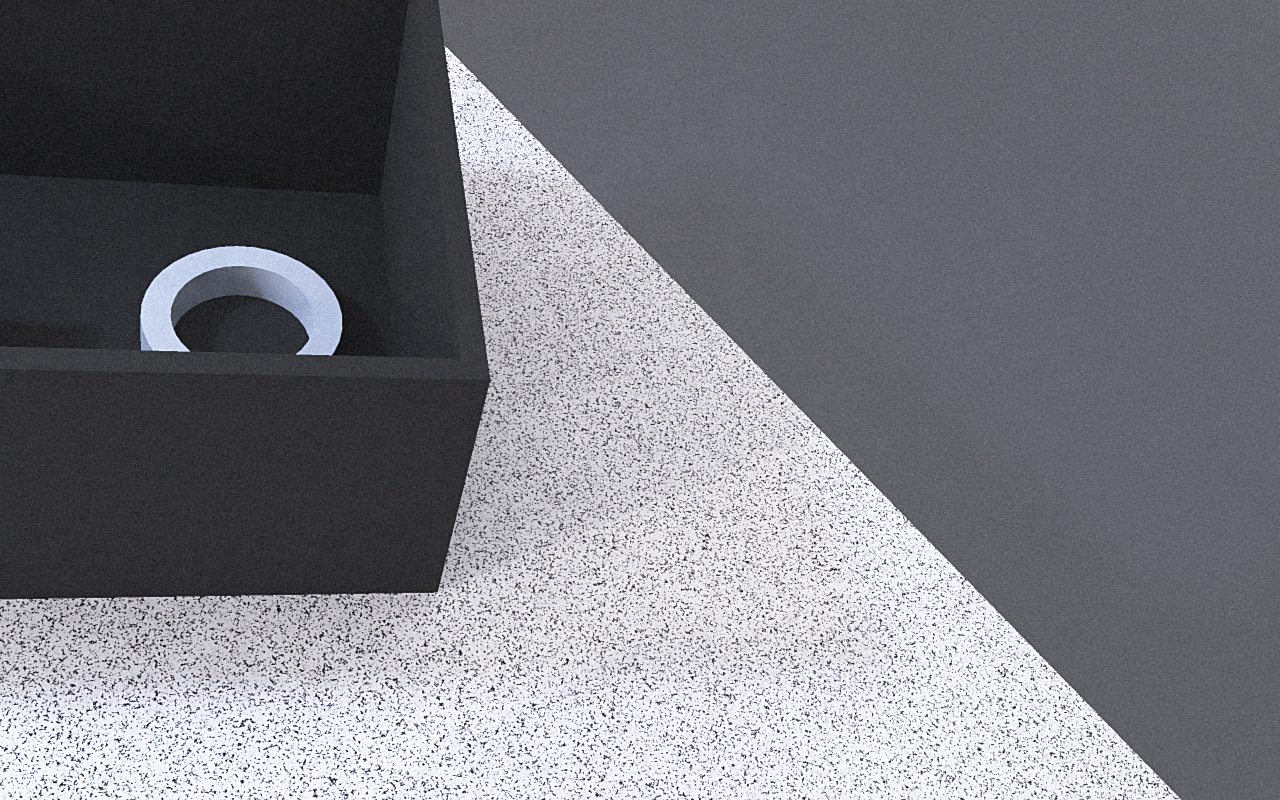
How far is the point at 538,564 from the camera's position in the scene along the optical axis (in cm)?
83.4

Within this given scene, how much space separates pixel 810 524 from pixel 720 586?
2.92 inches

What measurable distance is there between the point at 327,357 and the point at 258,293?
250mm

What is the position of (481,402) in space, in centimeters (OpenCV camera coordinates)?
(-7.0, 0.1, 69.4)

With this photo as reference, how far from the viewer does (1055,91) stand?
8.054ft

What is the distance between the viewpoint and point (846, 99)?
2.316 m

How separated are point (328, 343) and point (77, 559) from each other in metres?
0.189

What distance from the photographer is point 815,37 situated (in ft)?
7.867

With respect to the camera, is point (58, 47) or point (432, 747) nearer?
point (432, 747)

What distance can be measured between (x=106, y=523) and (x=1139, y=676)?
1334mm

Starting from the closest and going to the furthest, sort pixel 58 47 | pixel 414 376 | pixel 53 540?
1. pixel 414 376
2. pixel 53 540
3. pixel 58 47

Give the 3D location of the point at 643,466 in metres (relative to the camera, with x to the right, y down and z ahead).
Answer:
(0.002, 0.038, 0.893)

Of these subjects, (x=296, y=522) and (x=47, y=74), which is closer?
(x=296, y=522)

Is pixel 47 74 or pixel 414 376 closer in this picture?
pixel 414 376

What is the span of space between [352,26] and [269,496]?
0.296 metres

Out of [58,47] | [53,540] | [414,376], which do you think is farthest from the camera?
[58,47]

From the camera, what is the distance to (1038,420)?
1979mm

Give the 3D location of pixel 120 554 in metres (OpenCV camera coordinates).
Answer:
(-0.243, 0.072, 0.738)

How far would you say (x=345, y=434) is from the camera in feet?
2.282

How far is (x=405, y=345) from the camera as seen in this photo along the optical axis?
856mm

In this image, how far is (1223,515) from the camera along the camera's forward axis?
1948mm

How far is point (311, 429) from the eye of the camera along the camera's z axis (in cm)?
68.9

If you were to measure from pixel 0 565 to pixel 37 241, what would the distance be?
237 millimetres
